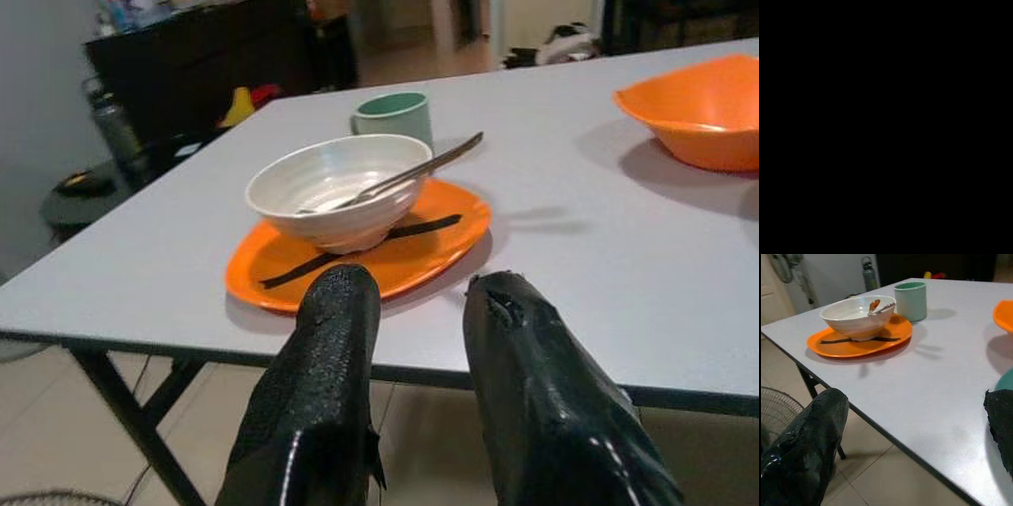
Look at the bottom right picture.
- farthest of the point at column 956, row 359 and the point at column 960, row 455: point at column 956, row 359
- depth of the point at column 936, row 328 (cm): 45.9
- the point at column 956, row 359–the point at column 960, row 455 distance (cm): 18.3
- the point at column 844, row 371 z distance from camera (cm): 37.8
- depth at the point at column 833, row 431 (cm): 8.2
- the point at column 931, row 366/the point at column 980, row 468 farther from lens: point at column 931, row 366
- est. distance the point at column 980, row 468 to the point at column 931, row 366 (cm): 18.6
